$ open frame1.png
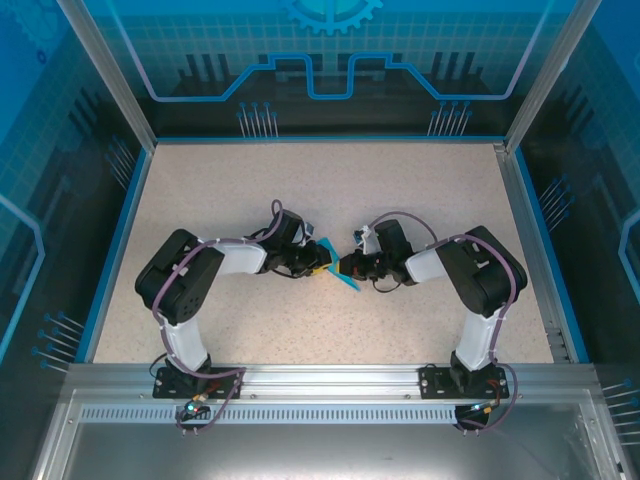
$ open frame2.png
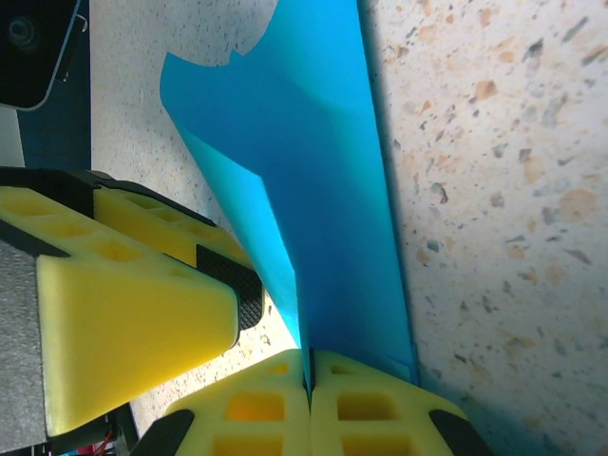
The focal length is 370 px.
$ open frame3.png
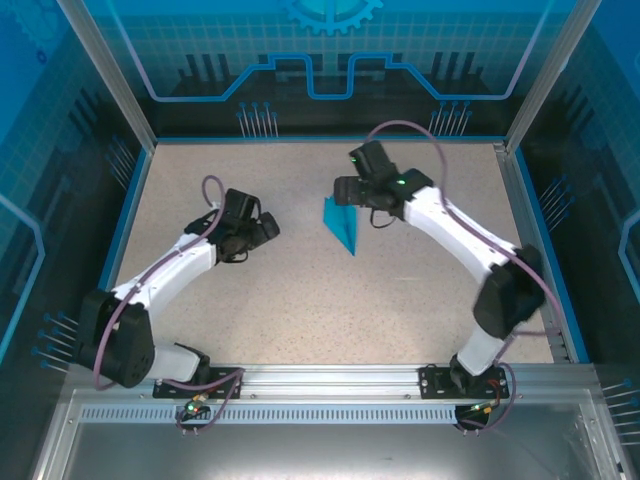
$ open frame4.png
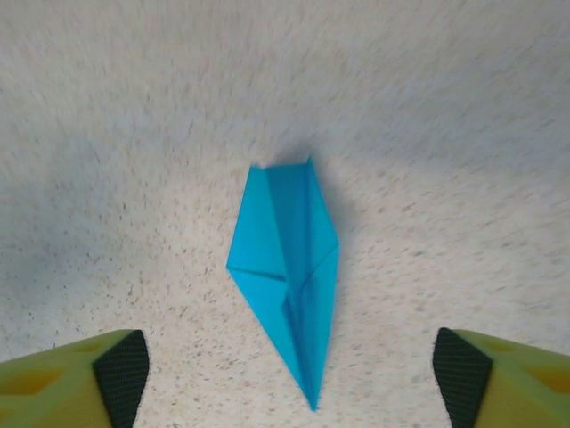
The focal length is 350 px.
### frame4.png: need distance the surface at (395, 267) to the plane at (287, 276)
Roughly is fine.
~4 in

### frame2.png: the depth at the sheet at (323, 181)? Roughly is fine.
~4 in

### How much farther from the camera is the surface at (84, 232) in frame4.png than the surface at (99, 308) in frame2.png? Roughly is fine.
11 in

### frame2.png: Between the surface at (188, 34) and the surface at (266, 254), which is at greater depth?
The surface at (188, 34)

